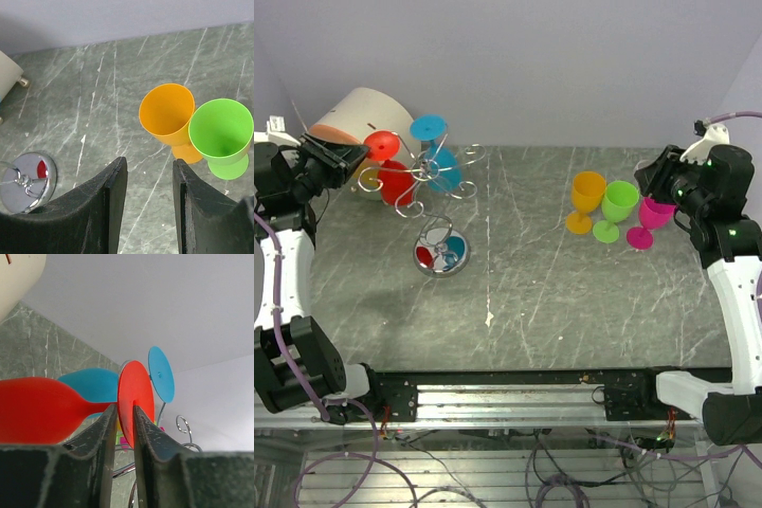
Tell me the distance between the camera and the surface at (150, 217). (in centimeters) No need to be exact. Just the number. -> 47
Tell me the distance between the camera and the surface at (117, 5). (in centimeters) No need to be exact. Just the number. -> 59
Tell me the distance between the camera and the surface at (104, 15). (in centimeters) No need to be exact. Just the number. -> 63
Tell me the distance between the camera and the surface at (90, 169). (in centimeters) No need to be exact. Just the number. -> 57
Tell me the distance between the camera and the surface at (163, 162). (in centimeters) No need to be exact. Just the number. -> 51
Tell me the distance between the camera and the surface at (95, 206). (in centimeters) No need to be exact. Just the number. -> 9
What's the z-distance of the surface at (206, 136) from the camera? (in centimeters) No need to be exact. Just the number. -> 38
So how far is the surface at (104, 15) from the surface at (90, 169)? (in centimeters) No need to be exact. Just the number. -> 37
